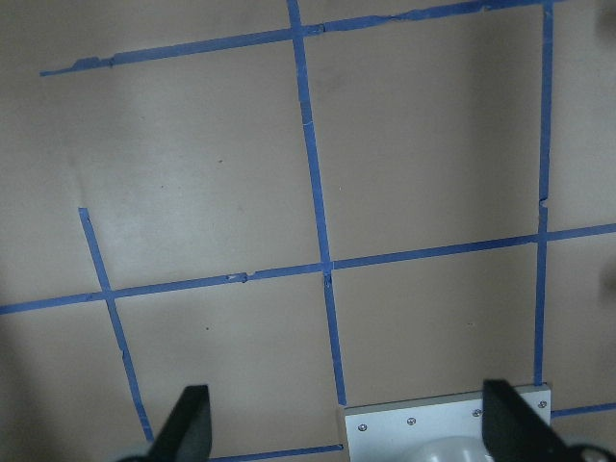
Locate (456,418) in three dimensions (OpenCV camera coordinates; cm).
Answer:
(18.0, 22.9, 54.7)

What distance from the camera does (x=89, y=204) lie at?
0.468 meters

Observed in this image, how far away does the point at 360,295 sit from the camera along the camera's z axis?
19.90 inches

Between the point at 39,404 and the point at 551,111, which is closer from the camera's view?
the point at 551,111

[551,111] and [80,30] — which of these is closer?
[80,30]

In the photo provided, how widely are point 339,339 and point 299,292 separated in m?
0.076

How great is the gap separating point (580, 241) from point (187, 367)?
1.539 ft

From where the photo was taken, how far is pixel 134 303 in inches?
19.81

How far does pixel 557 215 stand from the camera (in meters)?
0.482

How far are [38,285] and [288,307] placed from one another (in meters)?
0.277

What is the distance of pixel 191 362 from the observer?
1.730ft

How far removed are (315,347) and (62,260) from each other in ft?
0.976

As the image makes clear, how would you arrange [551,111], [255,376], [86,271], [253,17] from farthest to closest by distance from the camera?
[255,376] > [86,271] > [551,111] > [253,17]

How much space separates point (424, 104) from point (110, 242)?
14.09 inches

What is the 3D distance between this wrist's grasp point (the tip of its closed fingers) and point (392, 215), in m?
0.335

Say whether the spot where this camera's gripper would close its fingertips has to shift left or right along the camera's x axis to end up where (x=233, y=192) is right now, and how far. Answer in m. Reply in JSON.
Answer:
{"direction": "left", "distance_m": 0.092}

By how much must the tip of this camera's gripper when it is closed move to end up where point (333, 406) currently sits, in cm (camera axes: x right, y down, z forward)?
(1.7, 15.8, 39.0)

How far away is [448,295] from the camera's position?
50.8 cm

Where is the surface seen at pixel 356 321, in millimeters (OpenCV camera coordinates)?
(54, 105, 515)

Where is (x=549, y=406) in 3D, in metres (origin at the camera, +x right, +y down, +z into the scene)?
(0.295, 0.217, 0.550)

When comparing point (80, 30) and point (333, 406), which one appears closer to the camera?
point (80, 30)

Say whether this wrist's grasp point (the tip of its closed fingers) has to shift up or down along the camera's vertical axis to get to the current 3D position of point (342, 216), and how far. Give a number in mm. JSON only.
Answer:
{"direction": "up", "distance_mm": 74}

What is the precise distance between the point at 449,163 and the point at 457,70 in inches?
3.55

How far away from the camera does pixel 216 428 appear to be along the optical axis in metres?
0.557

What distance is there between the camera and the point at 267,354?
0.526 metres

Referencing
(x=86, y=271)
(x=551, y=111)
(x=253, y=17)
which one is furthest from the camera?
(x=86, y=271)

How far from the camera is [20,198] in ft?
1.525
